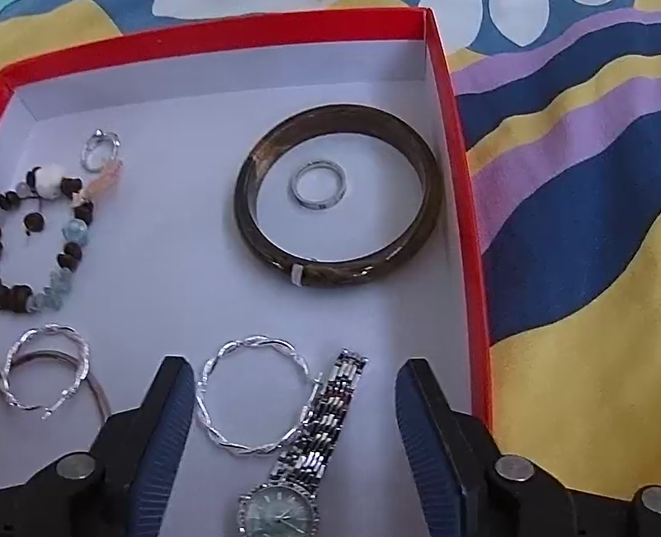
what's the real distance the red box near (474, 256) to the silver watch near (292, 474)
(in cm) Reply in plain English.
About 8.4 cm, straight-line.
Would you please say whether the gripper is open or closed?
It is open
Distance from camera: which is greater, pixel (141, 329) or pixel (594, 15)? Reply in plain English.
Pixel (594, 15), it's more distant.
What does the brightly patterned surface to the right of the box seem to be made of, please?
It seems to be made of fabric.
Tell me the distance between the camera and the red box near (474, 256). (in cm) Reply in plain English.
Somewhere near 13.6 cm.
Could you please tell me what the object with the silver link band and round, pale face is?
A wristwatch
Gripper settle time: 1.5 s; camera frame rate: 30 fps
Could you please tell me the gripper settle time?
The gripper settle time is 1.5 s.
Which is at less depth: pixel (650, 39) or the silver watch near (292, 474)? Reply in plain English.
The nearer one is the silver watch near (292, 474).
